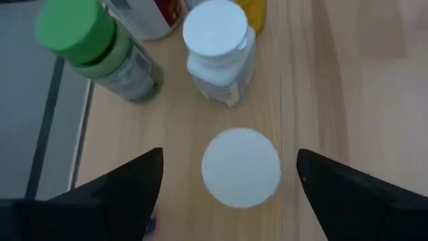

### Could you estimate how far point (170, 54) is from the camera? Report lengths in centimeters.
22.5

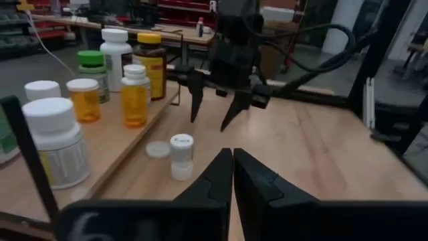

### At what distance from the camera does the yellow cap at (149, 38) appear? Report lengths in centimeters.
42.9

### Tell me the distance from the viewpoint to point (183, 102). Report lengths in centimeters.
59.9

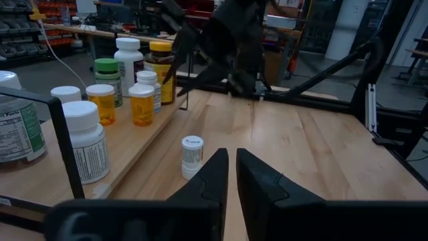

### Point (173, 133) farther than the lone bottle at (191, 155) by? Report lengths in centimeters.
14.5

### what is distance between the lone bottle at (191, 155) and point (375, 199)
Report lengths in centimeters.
32.3

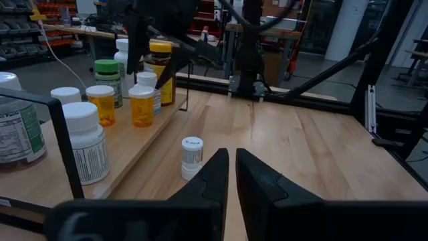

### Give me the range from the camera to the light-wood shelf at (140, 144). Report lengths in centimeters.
36.3

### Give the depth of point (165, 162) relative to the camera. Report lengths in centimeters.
39.9

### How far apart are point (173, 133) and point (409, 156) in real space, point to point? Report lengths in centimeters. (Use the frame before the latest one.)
79.0

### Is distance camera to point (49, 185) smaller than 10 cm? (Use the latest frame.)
Nope

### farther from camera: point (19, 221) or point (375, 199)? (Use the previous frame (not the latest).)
point (375, 199)

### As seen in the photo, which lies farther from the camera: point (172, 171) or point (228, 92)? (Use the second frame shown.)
point (228, 92)

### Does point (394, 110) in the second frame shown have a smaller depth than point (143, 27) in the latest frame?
Nope

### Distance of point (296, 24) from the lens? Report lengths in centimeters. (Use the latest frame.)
222.1

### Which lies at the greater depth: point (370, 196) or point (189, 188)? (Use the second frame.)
point (370, 196)

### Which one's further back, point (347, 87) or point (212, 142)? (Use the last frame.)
point (347, 87)

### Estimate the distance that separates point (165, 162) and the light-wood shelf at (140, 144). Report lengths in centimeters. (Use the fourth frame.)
6.0

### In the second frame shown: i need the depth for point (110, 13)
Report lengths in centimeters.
251.4

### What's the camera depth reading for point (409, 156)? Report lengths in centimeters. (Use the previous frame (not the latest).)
72.2

